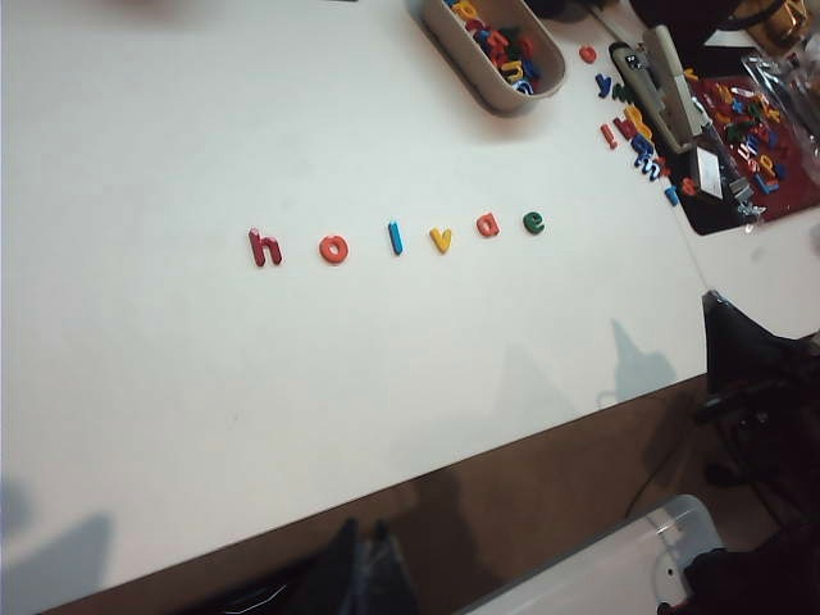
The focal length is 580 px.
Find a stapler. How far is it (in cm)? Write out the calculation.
Position in the image: (650, 69)
Edges: (641, 46), (682, 152)
Span in pixels = sqrt((682 - 641)^2 + (152 - 46)^2) = 114 px
Physical span: about 15.8 cm
Depth = focal length * physical span / span in pixels = 580 * 15.8 / 114 = 80.4 cm
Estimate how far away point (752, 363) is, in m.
0.46
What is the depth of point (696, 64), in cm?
85.2
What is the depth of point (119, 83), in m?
0.47
